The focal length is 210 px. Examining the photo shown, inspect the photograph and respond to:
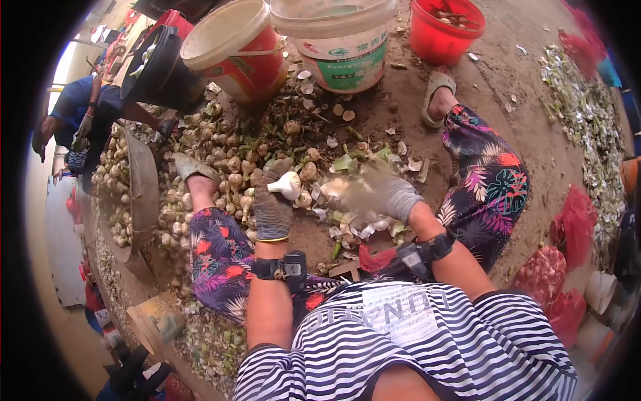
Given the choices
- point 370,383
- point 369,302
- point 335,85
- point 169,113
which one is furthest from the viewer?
point 169,113

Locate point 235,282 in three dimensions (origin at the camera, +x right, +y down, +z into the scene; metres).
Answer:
(-0.245, 0.179, 0.416)

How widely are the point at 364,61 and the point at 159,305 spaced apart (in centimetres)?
148.5

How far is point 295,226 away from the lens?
28.44 inches

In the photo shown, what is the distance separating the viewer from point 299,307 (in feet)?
1.386

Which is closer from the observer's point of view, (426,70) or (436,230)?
(436,230)

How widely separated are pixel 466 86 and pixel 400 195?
0.624 metres

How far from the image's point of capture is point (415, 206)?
1.077 feet

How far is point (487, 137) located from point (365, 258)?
478 millimetres

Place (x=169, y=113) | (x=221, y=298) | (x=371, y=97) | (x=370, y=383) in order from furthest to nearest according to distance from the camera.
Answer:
(x=169, y=113), (x=371, y=97), (x=221, y=298), (x=370, y=383)

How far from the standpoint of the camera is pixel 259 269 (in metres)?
0.323

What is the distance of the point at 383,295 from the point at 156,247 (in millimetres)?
1334

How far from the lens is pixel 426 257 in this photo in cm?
31.9

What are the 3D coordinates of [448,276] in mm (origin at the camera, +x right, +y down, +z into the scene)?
(185, 119, 299)

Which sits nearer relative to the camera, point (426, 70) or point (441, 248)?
point (441, 248)

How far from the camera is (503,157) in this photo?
27.2cm

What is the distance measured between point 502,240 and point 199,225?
28.87 inches

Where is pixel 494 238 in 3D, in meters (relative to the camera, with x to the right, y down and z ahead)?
(0.268, 0.055, 0.280)

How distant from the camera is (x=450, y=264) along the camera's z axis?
29.8 centimetres

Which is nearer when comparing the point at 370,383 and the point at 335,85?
the point at 370,383

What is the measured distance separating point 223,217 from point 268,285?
1.167 feet

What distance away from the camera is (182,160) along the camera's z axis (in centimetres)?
57.3

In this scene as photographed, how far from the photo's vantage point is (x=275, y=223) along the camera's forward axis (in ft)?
1.117
